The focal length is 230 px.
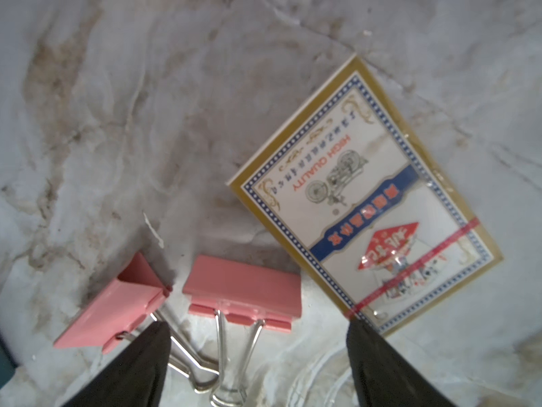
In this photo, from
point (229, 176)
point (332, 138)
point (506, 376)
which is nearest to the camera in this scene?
point (332, 138)

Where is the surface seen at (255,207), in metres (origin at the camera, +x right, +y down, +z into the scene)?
(-0.006, 0.001, 0.086)

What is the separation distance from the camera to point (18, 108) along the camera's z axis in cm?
9.5

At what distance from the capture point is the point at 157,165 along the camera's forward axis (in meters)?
0.10

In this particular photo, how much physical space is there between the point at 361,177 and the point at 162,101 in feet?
0.28

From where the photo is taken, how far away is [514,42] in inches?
3.52

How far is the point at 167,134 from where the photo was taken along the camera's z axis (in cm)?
9.7

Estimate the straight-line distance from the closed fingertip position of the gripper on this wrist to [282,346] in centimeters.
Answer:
3.5

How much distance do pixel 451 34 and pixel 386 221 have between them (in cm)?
7.0

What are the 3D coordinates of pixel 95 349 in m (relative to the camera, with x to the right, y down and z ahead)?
(-0.100, 0.077, 0.124)

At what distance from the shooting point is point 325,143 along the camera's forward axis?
80 millimetres

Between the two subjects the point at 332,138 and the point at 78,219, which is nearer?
the point at 332,138

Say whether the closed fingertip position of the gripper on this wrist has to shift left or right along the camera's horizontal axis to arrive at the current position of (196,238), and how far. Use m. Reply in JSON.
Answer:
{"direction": "left", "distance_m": 0.032}

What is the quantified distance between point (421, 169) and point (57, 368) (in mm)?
210

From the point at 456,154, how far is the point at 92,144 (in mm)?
157

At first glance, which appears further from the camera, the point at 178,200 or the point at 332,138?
the point at 178,200

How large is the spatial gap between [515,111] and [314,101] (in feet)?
0.28

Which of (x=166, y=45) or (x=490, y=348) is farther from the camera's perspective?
(x=490, y=348)

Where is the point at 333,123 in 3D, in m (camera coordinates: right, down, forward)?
(0.021, -0.025, 0.079)

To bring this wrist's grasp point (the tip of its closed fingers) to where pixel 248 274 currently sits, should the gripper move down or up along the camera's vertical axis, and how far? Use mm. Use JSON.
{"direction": "up", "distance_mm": 20}

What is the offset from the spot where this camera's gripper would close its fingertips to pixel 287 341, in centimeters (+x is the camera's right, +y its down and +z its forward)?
(1.2, 1.7, 2.5)

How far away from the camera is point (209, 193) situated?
0.338ft

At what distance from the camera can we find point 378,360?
75 mm

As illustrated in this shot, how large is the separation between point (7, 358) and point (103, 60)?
0.16m

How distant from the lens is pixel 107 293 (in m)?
0.10

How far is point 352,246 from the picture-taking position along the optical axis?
0.09 meters

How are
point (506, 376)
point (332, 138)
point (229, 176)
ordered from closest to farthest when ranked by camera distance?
point (332, 138) → point (229, 176) → point (506, 376)
